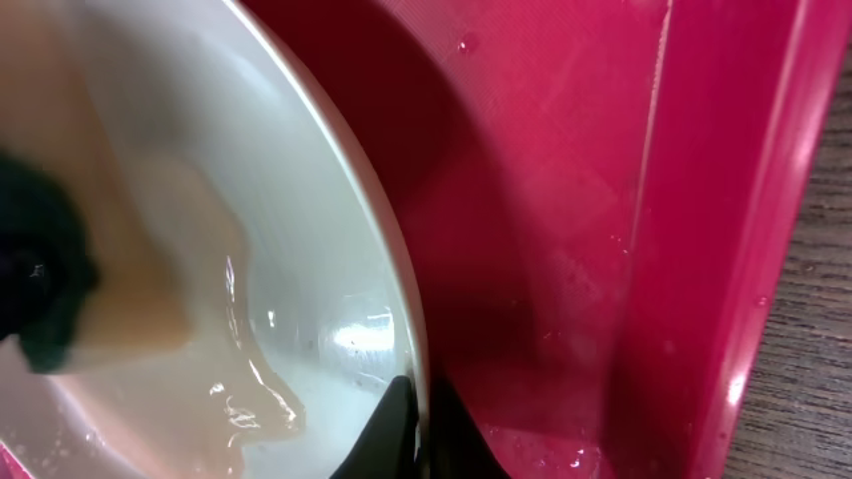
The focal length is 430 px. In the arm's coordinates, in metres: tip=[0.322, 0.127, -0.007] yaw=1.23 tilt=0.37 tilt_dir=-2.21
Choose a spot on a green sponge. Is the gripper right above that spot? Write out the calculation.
Green sponge: at (43, 254)
Going straight down, the gripper lands at: (433, 374)
Error right in the picture: about -0.110 m
Error up in the picture: about 0.021 m
Picture right, in the arm's axes = (cos(yaw), sin(yaw)) = (cos(1.23), sin(1.23)) = (0.334, 0.942)
Picture up, in the arm's axes = (-sin(yaw), cos(yaw)) = (-0.942, 0.334)
Move = error right * picture right + error up * picture up = -0.110 * (0.334, 0.942) + 0.021 * (-0.942, 0.334) = (-0.057, -0.097) m
Goal = tip + move = (0.322, 0.127) + (-0.057, -0.097) = (0.265, 0.030) m
Length of the move = sqrt((-0.057)^2 + (-0.097)^2) = 0.113 m
Lined up (within 0.02 m)? 0.113 >= 0.02, so no
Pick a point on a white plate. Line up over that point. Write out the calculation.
White plate: at (208, 99)
Going straight down, the gripper lands at: (433, 374)
Error right in the picture: about -0.060 m
Error up in the picture: about 0.062 m
Picture right, in the arm's axes = (cos(yaw), sin(yaw)) = (cos(1.23), sin(1.23)) = (0.334, 0.942)
Picture up, in the arm's axes = (-sin(yaw), cos(yaw)) = (-0.942, 0.334)
Move = error right * picture right + error up * picture up = -0.060 * (0.334, 0.942) + 0.062 * (-0.942, 0.334) = (-0.078, -0.036) m
Goal = tip + move = (0.322, 0.127) + (-0.078, -0.036) = (0.244, 0.091) m
Length of the move = sqrt((-0.078)^2 + (-0.036)^2) = 0.086 m
Lined up already (within 0.02 m)? 0.086 >= 0.02, so no
